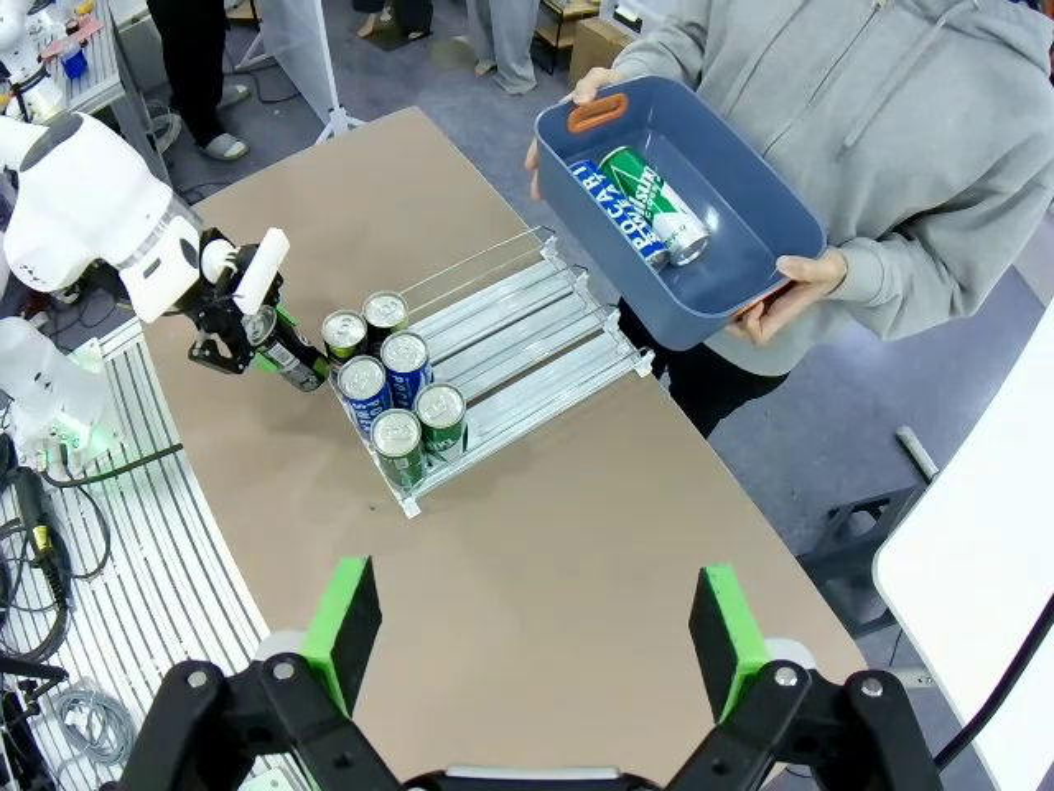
After a vertical flip (top swapped with bottom), which half of the image would the blue bin at [760, 223] be in, right or left? Answer in JSON.
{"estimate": "right"}
If I'm setting the blue bin at [760, 223] down, will it need more room than the green can at [440, 402]? Answer in JSON.
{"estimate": "yes"}
If a list named the blue bin at [760, 223] as the compact one and the green can at [440, 402] as the bulky one, would the list contain an error? Answer in JSON.
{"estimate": "yes"}
